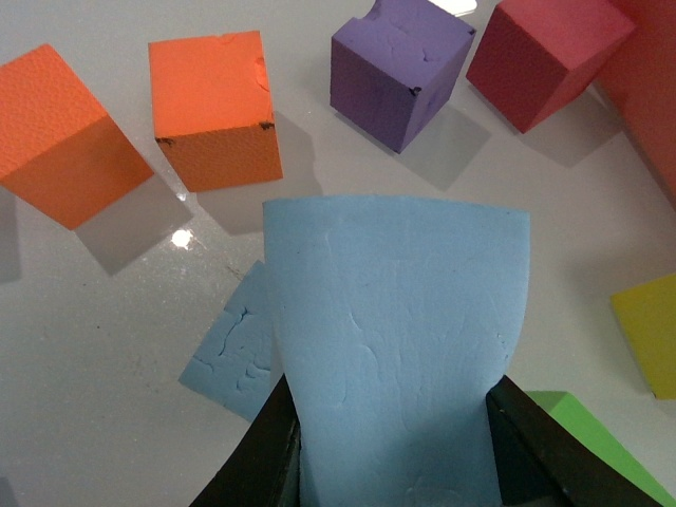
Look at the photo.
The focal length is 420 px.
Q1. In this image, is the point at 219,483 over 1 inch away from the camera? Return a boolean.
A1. true

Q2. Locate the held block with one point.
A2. 397,338

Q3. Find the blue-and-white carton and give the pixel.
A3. blue-and-white carton not visible

